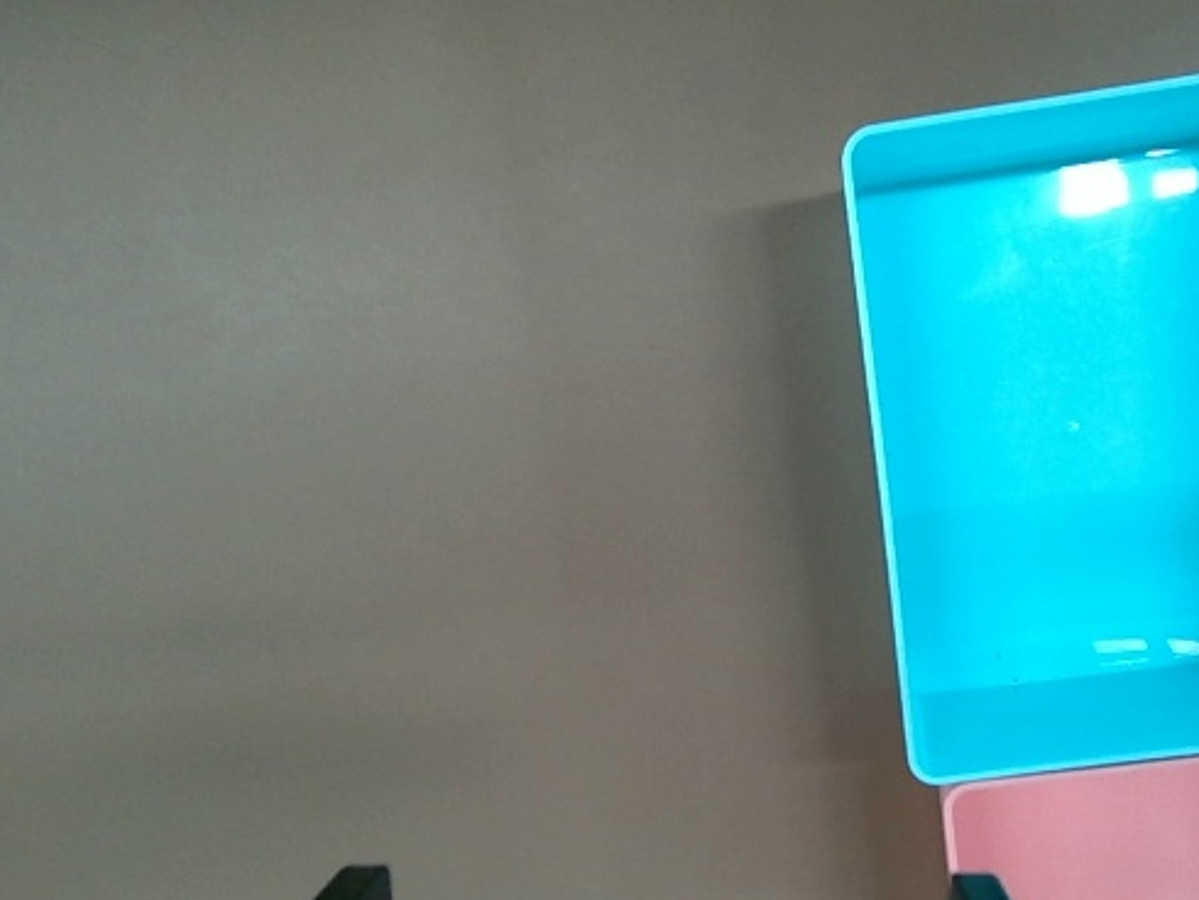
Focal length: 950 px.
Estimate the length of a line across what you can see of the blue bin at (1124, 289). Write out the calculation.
Physical size: about 32.2 cm
Edges: (1113, 89), (1187, 752)
Apparent size = sqrt((1187 - 1113)^2 + (752 - 89)^2) = 667 px
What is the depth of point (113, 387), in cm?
55.9
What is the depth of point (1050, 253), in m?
0.52
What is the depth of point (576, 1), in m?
0.50
